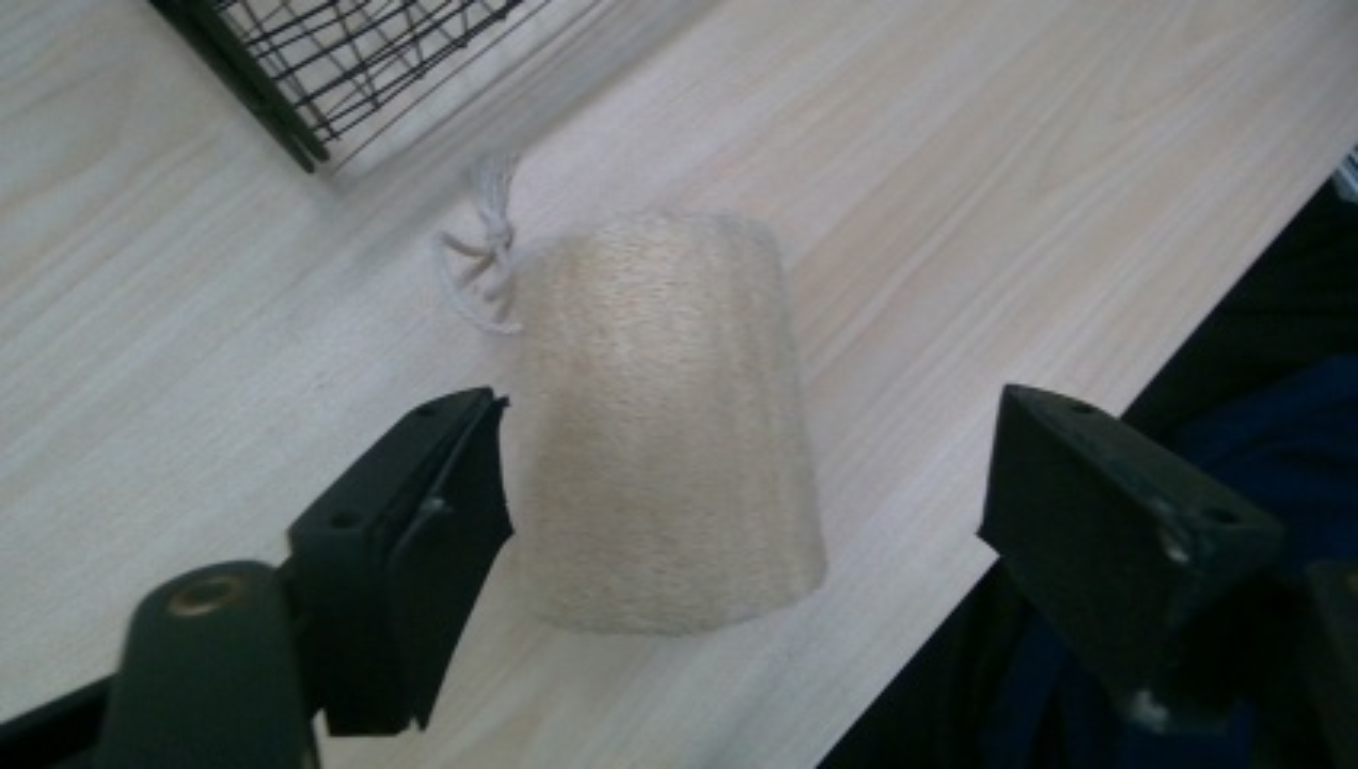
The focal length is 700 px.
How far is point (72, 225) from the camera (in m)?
0.160
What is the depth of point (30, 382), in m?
0.157
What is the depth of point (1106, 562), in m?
0.075
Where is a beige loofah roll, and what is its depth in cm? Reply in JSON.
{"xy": [661, 472], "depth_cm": 12.7}
